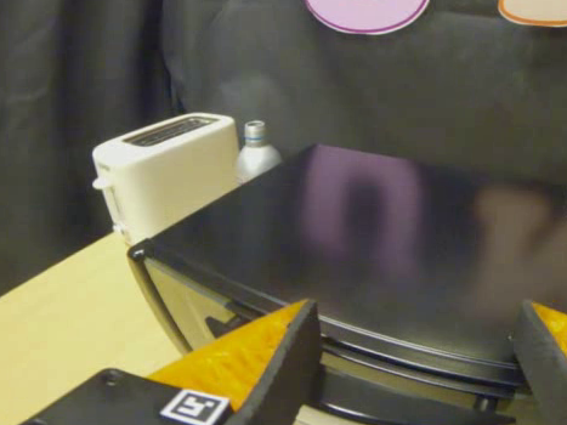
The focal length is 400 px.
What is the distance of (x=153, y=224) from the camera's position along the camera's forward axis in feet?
1.674

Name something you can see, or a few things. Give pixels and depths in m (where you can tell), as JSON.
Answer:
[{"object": "dark door handle", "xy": [398, 411]}, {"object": "small bottle", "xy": [254, 151], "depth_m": 0.473}, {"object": "white slot toaster", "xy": [168, 169], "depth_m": 0.497}, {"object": "black toaster oven", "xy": [417, 233], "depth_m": 0.213}]

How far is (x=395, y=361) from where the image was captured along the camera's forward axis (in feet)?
0.461

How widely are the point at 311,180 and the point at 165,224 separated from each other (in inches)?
11.66

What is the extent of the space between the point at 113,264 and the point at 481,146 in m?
0.574

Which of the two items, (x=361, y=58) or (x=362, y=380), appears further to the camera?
(x=361, y=58)

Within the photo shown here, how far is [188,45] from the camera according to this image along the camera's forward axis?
2.423 ft

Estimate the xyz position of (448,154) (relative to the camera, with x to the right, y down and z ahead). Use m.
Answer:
(0.254, -0.101, 0.572)

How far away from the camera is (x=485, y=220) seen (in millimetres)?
214

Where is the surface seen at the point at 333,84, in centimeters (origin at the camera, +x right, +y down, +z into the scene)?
(7.7, -24.8, 64.3)

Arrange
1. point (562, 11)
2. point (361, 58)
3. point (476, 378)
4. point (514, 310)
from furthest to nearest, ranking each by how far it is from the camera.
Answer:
point (361, 58)
point (562, 11)
point (514, 310)
point (476, 378)

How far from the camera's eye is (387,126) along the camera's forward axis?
0.618 m

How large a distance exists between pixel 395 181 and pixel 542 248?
12.1cm

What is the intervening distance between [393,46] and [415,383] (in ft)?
1.819

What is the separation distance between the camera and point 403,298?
0.556 feet

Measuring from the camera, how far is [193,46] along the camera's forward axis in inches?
29.11

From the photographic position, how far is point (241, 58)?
0.730m

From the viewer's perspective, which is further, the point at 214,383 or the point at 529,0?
the point at 529,0
